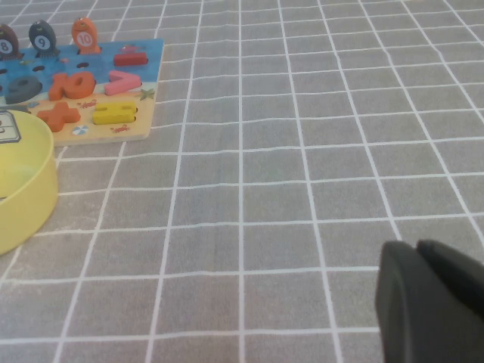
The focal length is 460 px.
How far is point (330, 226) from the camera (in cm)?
29.2
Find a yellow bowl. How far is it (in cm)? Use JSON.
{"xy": [27, 164], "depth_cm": 34.8}
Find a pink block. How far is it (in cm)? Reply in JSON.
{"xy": [123, 81], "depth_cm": 42.5}
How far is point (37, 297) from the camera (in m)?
0.269
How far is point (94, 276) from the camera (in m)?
0.277
